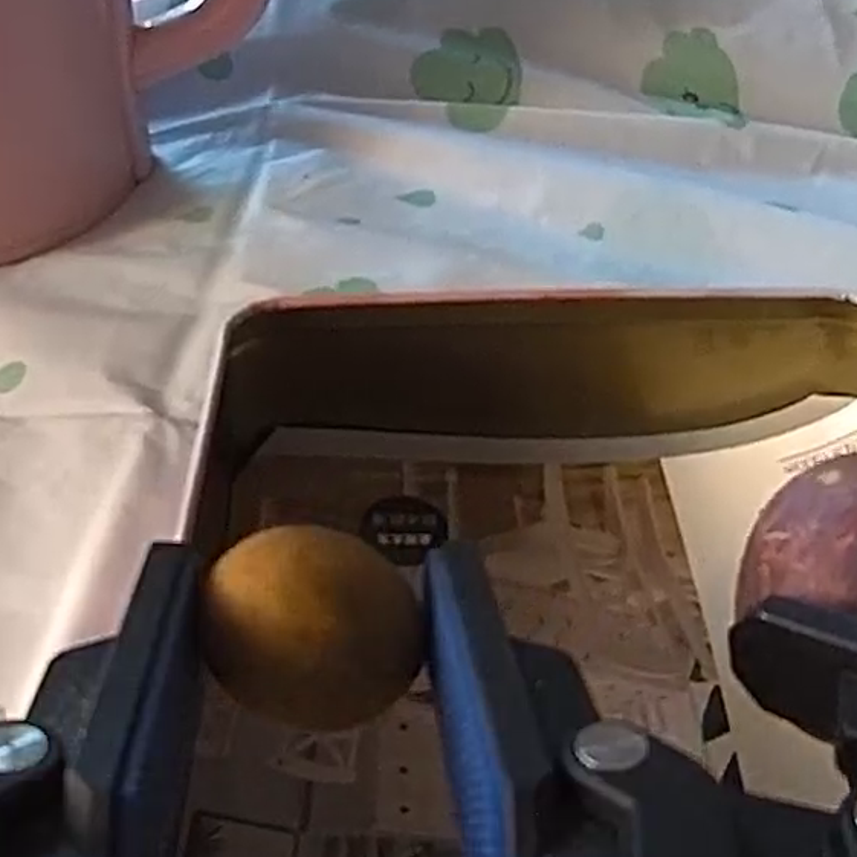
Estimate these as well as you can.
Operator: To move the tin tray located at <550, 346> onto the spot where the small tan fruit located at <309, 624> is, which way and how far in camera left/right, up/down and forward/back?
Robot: left by 5.3cm, down by 3.0cm and back by 9.7cm
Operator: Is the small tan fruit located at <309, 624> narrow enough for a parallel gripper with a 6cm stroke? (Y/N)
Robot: Y
